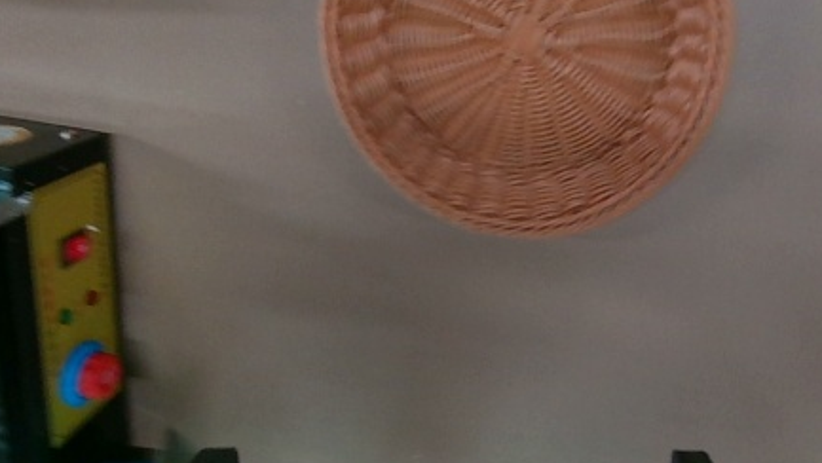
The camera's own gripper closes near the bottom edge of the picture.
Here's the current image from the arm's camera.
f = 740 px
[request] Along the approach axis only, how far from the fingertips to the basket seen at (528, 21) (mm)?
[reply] To be level with the basket seen at (528, 21), the gripper must still advance 424 mm.
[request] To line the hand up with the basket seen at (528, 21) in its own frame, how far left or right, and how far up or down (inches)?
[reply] The alignment correction needed for the basket seen at (528, 21) in the gripper frame is 1.0 in right and 5.5 in up.
